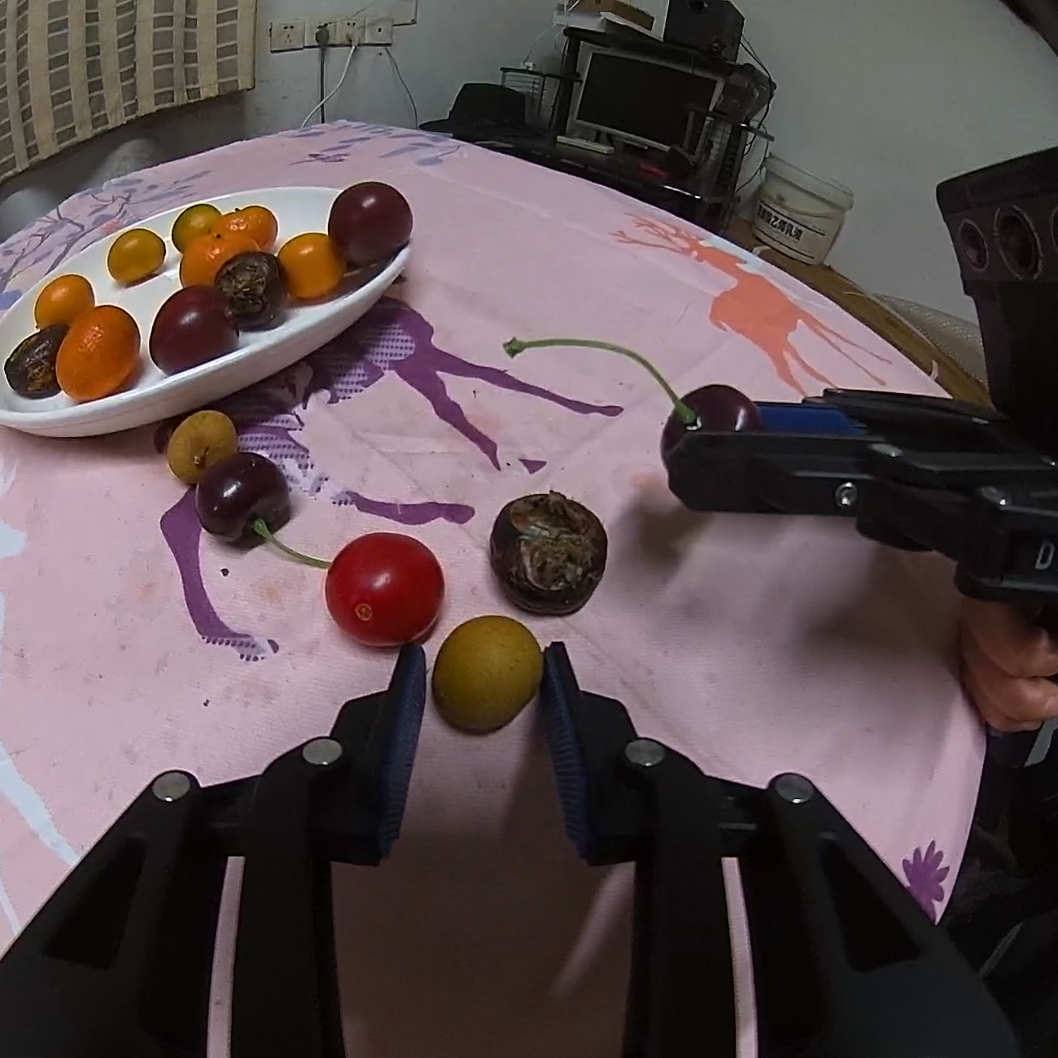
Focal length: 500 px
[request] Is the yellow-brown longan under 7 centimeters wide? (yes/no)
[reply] yes
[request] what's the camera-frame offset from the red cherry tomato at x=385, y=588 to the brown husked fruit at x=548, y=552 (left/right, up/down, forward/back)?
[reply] right: 4 centimeters, then up: 1 centimeter, then forward: 2 centimeters
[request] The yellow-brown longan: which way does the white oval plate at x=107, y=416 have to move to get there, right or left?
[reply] right
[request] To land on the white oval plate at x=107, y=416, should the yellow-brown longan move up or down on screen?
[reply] up
